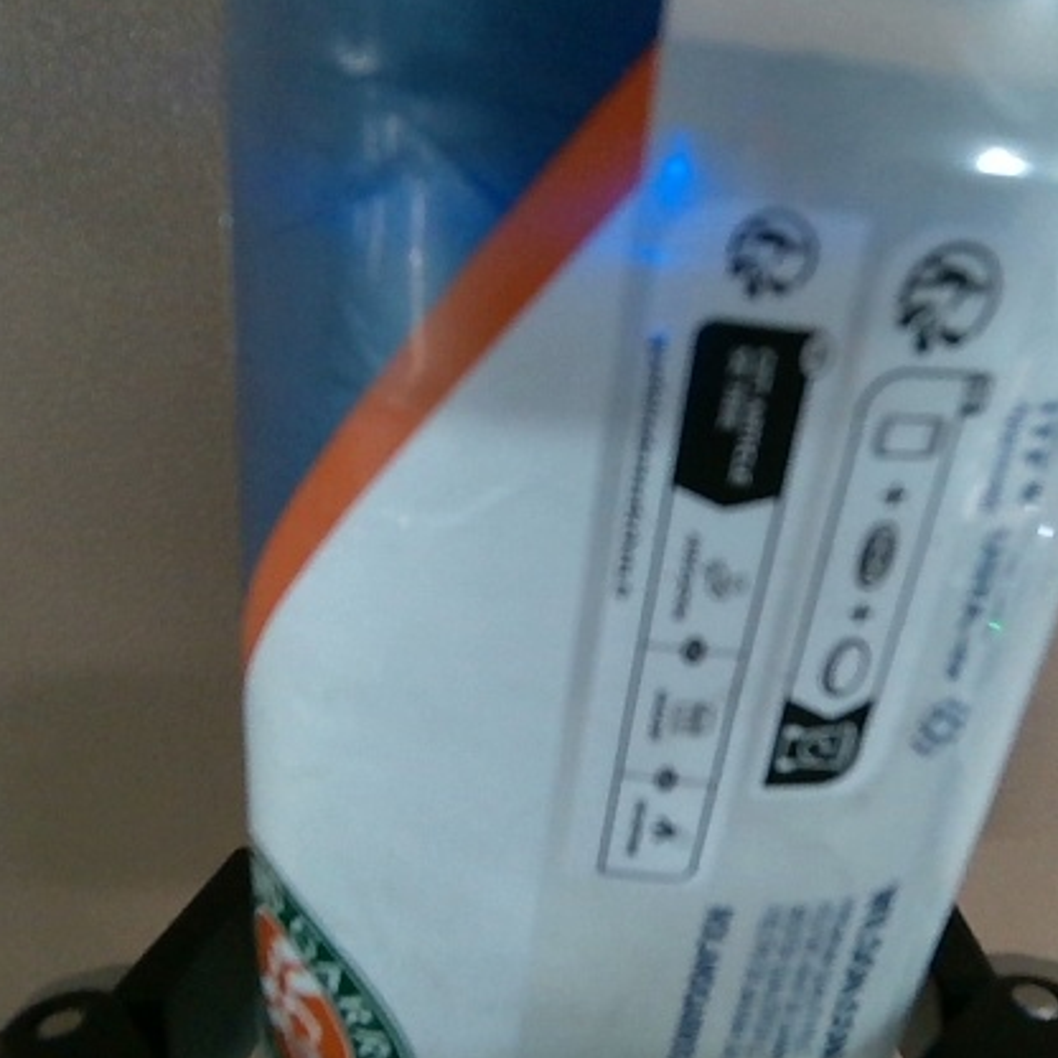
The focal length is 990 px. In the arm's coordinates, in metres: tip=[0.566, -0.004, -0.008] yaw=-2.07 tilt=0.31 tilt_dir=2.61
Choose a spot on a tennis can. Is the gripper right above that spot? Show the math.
Tennis can: pixel (667, 474)
Spot straight below the gripper: (582, 860)
Gap right in the picture ≈ 0.013 m
Gap up in the picture ≈ 0.096 m
Picture right, in the arm's axes = (cos(yaw), sin(yaw)) = (cos(-2.07), sin(-2.07)) = (-0.479, -0.878)
Picture up, in the arm's axes = (-sin(yaw), cos(yaw)) = (0.878, -0.479)
Move = gap right × picture right + gap up × picture up = 0.013 × (-0.479, -0.878) + 0.096 × (0.878, -0.479) = (0.078, -0.057) m
Target = tip + move = (0.566, -0.004) + (0.078, -0.057) = (0.644, -0.061) m
Distance to move = √(0.078² + (-0.057)²) = 0.097 m
Lined up (within 0.02 m)? 0.097 ≥ 0.02, so no
